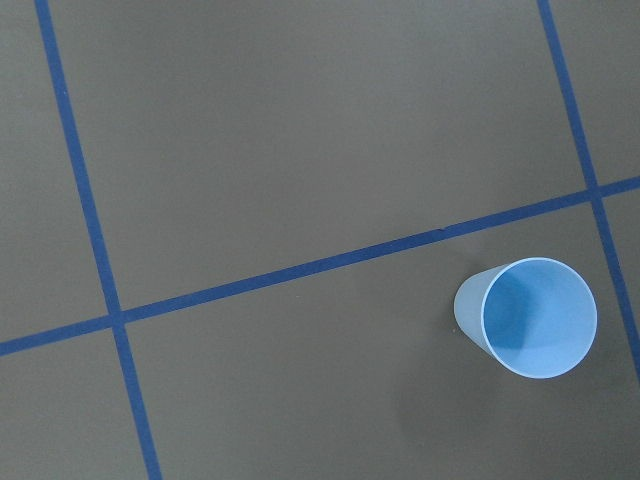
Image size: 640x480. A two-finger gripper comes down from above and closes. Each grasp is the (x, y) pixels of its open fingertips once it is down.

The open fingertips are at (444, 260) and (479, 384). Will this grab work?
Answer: No

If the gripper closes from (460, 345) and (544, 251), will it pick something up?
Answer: Yes

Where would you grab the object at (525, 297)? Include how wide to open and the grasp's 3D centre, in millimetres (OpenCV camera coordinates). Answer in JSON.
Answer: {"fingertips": [[504, 375], [533, 249]], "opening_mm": 90, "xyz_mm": [139, 49, 325]}

